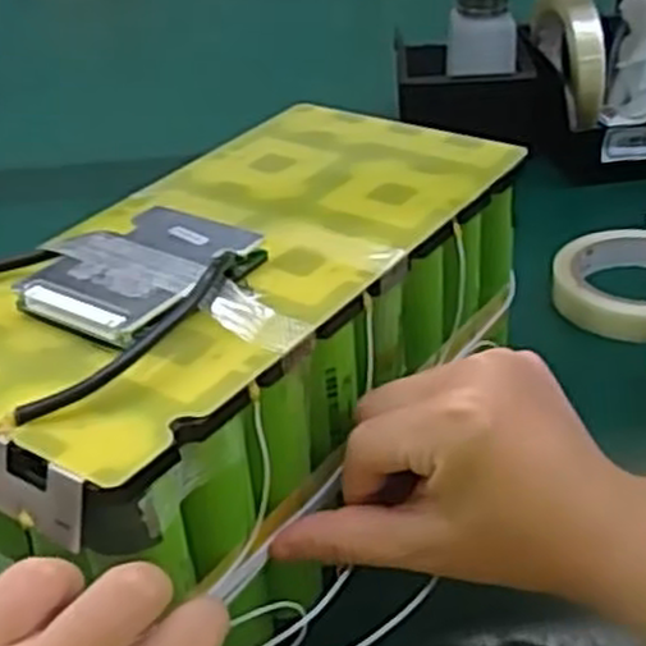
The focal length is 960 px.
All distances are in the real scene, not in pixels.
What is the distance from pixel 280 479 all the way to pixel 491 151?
197 millimetres

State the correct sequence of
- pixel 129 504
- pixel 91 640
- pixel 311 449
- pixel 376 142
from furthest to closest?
pixel 376 142 > pixel 311 449 > pixel 129 504 > pixel 91 640

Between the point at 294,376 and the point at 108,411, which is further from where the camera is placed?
the point at 294,376

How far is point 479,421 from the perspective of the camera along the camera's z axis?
322 mm

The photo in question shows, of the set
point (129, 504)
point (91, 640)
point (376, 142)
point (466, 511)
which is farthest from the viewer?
point (376, 142)

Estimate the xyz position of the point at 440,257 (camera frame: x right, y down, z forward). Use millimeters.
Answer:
(50, -28, 409)

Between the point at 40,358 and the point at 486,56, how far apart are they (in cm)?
51.4

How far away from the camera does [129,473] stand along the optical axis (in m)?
0.28

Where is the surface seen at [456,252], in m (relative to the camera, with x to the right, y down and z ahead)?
(0.058, -0.030, 0.418)

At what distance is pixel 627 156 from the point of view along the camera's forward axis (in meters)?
0.72

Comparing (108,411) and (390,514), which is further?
(390,514)

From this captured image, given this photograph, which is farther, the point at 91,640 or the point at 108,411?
the point at 108,411

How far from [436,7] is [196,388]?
95.3 centimetres

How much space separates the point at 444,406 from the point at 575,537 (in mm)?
64

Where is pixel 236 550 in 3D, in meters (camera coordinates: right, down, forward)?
(-0.031, 0.082, 0.343)

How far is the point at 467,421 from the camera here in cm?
32.2

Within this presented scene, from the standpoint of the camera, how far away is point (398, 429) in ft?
1.10

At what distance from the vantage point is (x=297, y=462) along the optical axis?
36.3cm

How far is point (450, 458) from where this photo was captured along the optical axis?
326mm

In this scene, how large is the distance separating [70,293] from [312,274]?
0.297ft

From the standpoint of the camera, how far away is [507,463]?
1.050 ft

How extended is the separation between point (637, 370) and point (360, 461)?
277 mm

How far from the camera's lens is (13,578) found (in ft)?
0.89
